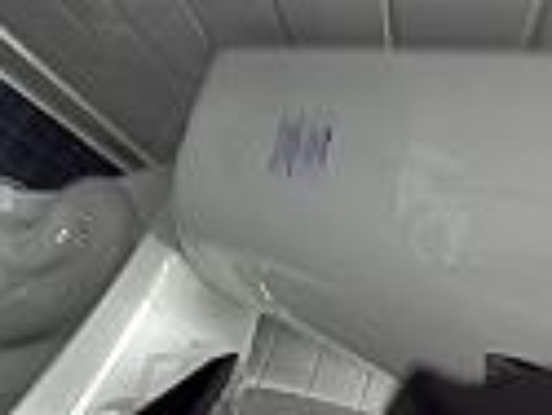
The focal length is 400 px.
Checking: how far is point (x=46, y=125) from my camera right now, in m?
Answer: 0.649 m
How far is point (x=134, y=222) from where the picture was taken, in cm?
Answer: 48.2 cm
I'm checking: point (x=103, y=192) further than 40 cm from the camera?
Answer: Yep
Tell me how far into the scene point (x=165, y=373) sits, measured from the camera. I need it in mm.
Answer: 365 mm
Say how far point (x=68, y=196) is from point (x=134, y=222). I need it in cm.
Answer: 10.9 cm
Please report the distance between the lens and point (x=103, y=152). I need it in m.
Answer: 0.728 m
